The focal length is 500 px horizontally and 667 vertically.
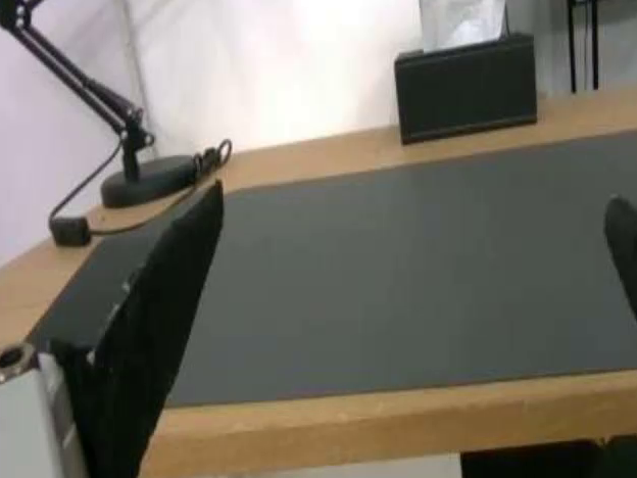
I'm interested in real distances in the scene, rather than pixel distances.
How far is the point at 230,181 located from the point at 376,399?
20.28 inches

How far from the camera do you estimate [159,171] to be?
0.761 m

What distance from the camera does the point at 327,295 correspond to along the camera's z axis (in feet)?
1.243

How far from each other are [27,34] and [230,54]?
301 mm

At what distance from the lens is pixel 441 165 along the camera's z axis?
58.1 cm

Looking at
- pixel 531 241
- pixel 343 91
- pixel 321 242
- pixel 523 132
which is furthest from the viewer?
pixel 343 91

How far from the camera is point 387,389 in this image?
27.6 centimetres

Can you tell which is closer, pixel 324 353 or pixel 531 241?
pixel 324 353

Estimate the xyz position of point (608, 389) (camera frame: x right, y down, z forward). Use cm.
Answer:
(14.4, 5.6, 23.2)

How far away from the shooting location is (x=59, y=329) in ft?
0.287

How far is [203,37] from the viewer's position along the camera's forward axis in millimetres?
901

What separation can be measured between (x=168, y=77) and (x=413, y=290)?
713mm

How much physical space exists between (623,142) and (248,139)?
622mm

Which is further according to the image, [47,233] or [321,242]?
[47,233]

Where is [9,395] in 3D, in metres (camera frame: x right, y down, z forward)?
(-0.044, 0.017, 0.076)

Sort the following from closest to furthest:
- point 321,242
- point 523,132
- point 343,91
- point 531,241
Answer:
point 531,241 → point 321,242 → point 523,132 → point 343,91

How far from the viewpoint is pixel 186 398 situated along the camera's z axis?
316 millimetres

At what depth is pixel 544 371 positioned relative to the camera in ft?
0.830

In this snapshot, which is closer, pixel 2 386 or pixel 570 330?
pixel 2 386

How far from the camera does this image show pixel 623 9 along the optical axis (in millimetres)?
2531

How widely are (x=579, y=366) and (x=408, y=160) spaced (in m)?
0.410

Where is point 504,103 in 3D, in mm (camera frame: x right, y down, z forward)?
(263, -143, 668)

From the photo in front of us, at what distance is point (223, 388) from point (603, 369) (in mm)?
219
